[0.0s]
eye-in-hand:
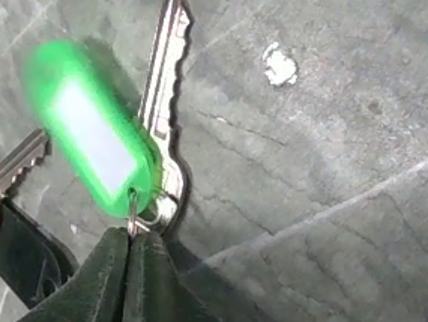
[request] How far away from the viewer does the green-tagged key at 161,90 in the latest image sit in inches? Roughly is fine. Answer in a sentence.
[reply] Its depth is about 6 in.
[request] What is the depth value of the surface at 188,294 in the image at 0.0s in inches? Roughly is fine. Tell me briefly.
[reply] Around 4 in.
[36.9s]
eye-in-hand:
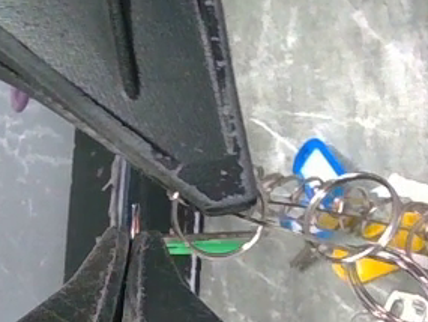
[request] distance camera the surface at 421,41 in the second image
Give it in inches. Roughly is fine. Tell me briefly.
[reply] Somewhere near 12 in.
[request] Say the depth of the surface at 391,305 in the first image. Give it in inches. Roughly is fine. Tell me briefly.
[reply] 5 in or so.
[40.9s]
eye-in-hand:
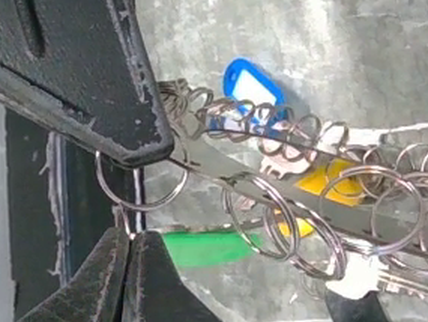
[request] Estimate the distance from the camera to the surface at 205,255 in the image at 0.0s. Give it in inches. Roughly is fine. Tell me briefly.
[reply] Roughly 6 in.
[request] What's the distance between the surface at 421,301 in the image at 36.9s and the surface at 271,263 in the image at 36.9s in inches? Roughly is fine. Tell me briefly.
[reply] Close to 3 in.
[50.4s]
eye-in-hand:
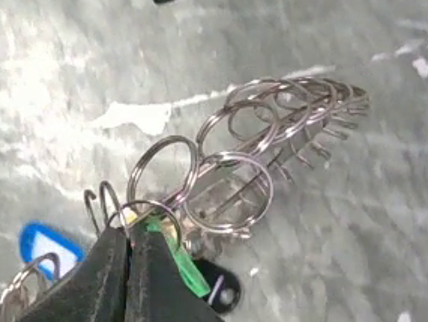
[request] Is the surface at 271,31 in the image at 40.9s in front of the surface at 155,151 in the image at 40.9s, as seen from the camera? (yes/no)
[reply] No.
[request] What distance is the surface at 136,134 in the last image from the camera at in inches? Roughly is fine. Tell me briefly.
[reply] Depth: 12 in.
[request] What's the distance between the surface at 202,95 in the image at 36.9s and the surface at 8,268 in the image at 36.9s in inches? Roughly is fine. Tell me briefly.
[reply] Looks like 15 in.
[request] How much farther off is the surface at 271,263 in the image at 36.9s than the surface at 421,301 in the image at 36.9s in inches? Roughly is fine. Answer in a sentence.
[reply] The gap is 2 in.
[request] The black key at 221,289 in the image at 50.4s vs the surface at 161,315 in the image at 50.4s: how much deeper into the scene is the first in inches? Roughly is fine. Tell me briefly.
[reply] Looks like 8 in.
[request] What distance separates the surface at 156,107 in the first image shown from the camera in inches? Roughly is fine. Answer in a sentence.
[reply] I'd say 6 in.
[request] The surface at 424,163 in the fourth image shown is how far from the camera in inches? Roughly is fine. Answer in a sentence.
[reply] It's about 12 in away.
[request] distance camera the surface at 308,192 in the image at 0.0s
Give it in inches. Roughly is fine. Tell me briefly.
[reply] About 5 in.
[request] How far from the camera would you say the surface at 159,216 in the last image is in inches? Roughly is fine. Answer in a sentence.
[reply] I'd say 12 in.
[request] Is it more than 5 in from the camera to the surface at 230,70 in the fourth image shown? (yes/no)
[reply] Yes.
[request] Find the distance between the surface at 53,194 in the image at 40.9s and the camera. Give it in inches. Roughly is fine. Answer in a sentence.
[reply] I'd say 16 in.
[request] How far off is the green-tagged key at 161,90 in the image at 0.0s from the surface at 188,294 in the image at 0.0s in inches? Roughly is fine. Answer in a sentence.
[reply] That's roughly 2 in.
